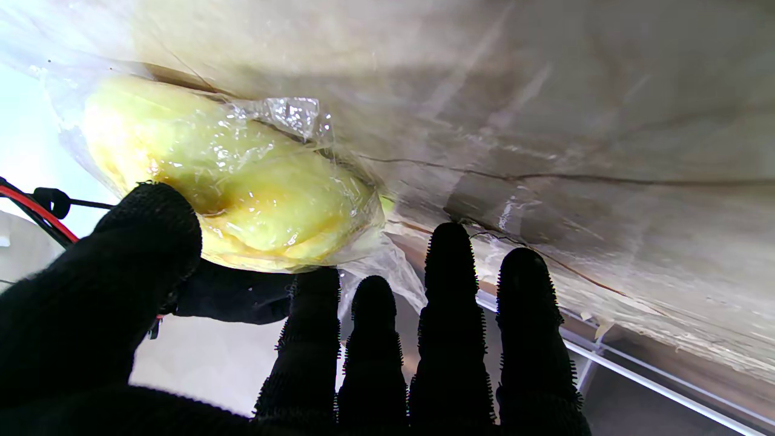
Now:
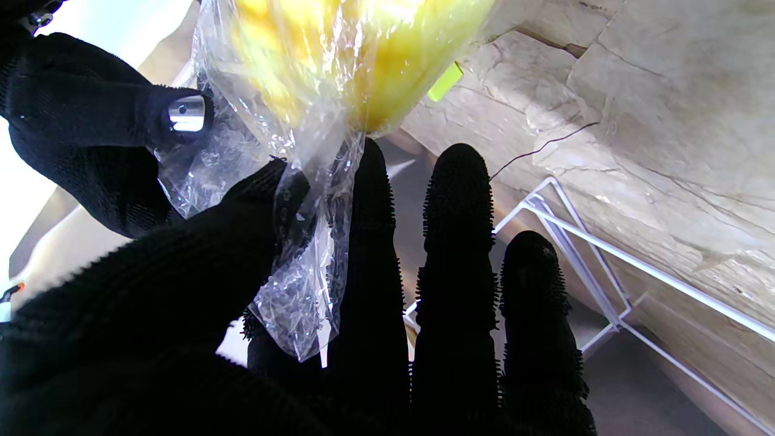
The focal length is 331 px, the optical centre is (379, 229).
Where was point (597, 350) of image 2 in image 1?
[594, 376]
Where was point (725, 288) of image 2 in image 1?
[633, 330]
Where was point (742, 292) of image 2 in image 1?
[643, 333]
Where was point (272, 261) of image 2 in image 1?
on the gripper
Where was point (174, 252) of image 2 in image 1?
on the gripper
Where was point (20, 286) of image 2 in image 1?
out of view
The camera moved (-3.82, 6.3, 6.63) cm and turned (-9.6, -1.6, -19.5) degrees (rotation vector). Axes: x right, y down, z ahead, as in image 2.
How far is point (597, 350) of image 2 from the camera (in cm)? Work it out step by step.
In image 1: (594, 376)
Lens distortion: small
Without the rotation = (594, 376) rotated by (9.6, 1.6, 19.5) degrees = (542, 376)
Parallax in x = 542 - 597 = -55 px
Pixels from centre = 542 - 379 = 163 px
Depth = (focal length × move right - pixels from centre × move ahead) / parallax = (331 × (-3.82) - 163 × 6.63) / (-55) = (-1264.42 - 1080.69) / (-55) = -2345.11 / (-55) = 42.6 cm
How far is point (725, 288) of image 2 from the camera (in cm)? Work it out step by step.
In image 1: (633, 330)
Lens distortion: small
Without the rotation = (633, 330) rotated by (9.6, 1.6, 19.5) degrees = (595, 351)
Parallax in x = 595 - 725 = -130 px
Pixels from centre = 595 - 379 = 216 px
Depth = (focal length × move right - pixels from centre × move ahead) / parallax = (331 × (-3.82) - 216 × 6.63) / (-130) = (-1264.42 - 1432.08) / (-130) = -2696.5 / (-130) = 20.7 cm
